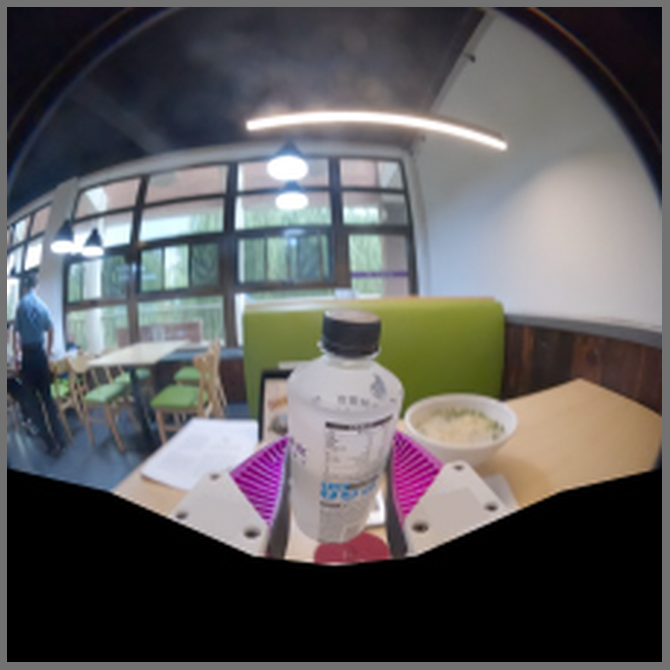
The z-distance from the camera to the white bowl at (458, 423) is 35.4 cm.
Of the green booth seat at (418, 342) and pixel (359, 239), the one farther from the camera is pixel (359, 239).
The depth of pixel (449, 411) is 39.6 cm.
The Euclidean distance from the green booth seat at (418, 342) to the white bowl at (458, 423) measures 76.3 cm.
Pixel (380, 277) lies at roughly 295.8 cm from the camera.
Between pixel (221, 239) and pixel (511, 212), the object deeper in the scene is pixel (221, 239).
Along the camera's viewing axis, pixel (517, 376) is 105.6 cm out.
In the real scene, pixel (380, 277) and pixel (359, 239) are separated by 51.3 cm, point to point.
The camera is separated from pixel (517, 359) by 105.9 cm.
